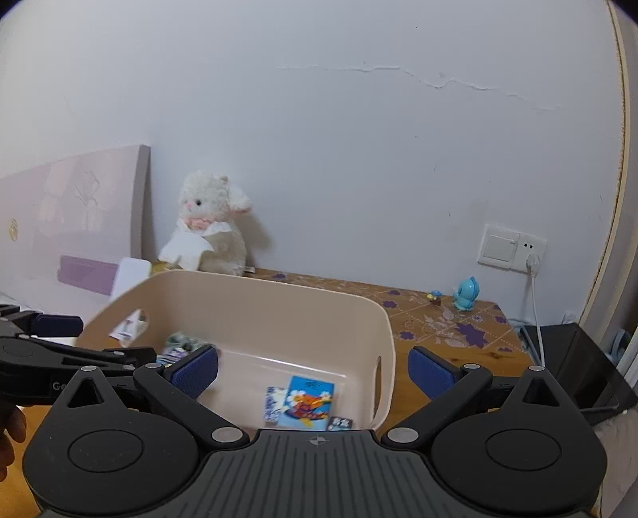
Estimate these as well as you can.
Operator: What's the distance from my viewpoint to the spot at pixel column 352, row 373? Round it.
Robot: 36 cm
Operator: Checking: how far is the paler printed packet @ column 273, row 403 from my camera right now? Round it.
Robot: 30 cm
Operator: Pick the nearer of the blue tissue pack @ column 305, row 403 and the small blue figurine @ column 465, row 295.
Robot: the blue tissue pack
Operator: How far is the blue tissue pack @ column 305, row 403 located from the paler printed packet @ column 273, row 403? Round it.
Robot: 4 cm
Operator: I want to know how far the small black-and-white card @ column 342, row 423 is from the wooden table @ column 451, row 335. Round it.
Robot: 29 cm
